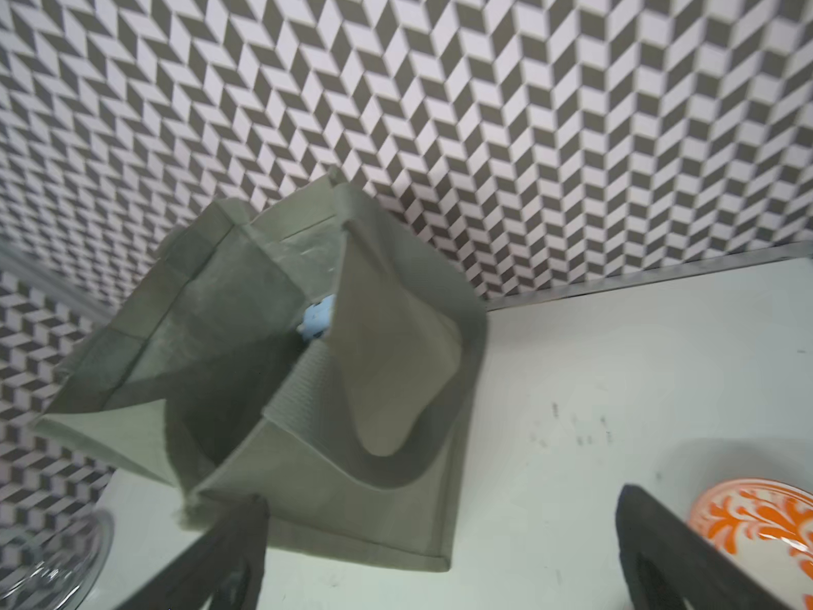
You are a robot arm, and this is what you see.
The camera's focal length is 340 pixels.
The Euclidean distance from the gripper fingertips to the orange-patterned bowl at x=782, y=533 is 0.367 m.
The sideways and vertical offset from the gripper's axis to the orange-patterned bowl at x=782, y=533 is 0.299 m right and 0.183 m down.
